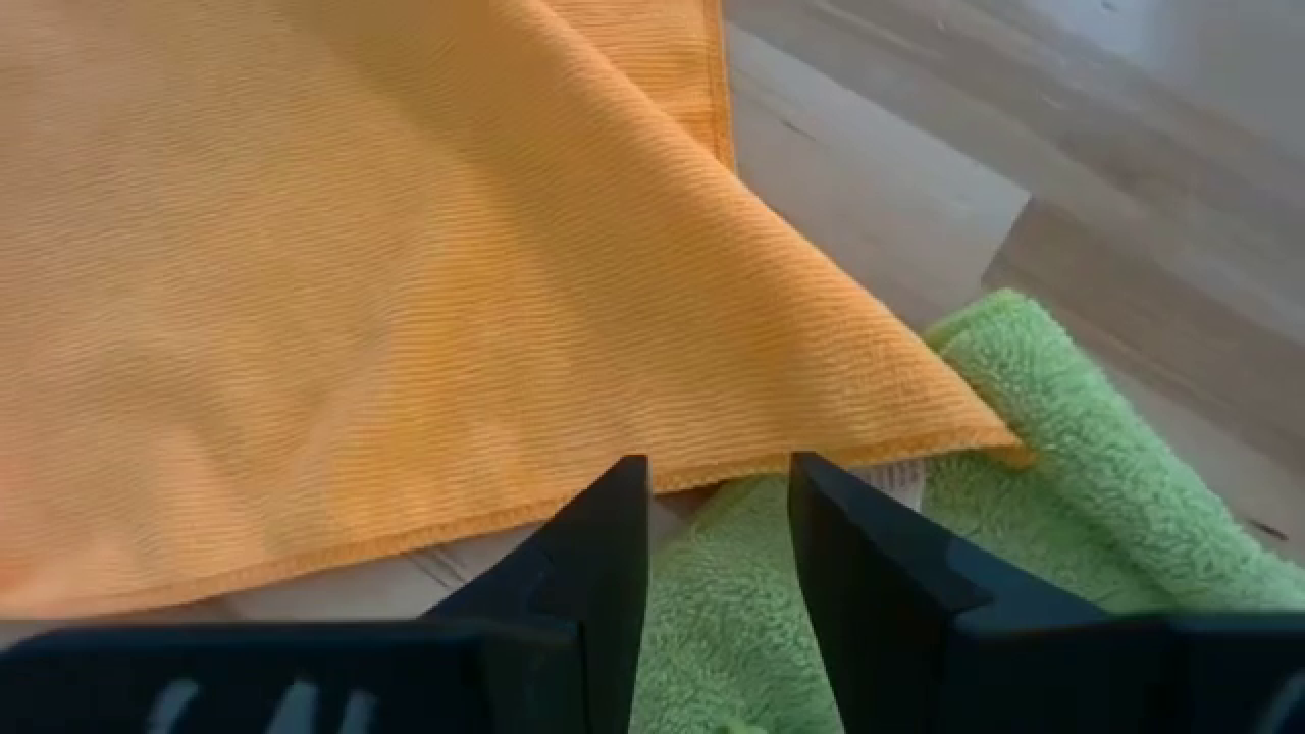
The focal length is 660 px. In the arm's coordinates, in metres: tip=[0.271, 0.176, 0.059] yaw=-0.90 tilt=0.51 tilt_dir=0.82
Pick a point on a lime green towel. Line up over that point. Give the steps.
Lime green towel: pixel (1061, 531)
Spot straight below the gripper: (720, 476)
Gap right in the image ≈ 0.088 m
Gap up in the image ≈ -0.015 m
Image right, in the arm's axes = (cos(yaw), sin(yaw)) = (cos(-0.90), sin(-0.90)) = (0.622, -0.783)
Image up, in the arm's axes = (-sin(yaw), cos(yaw)) = (0.783, 0.622)
Move = gap right × image right + gap up × image up = 0.088 × (0.622, -0.783) + (-0.015) × (0.783, 0.622) = (0.043, -0.078) m
New position = tip + move = (0.271, 0.176) + (0.043, -0.078) = (0.314, 0.098) m
Distance to move = √(0.043² + (-0.078)²) = 0.089 m
Lined up before moving (within 0.02 m)? 0.089 ≥ 0.02, so no
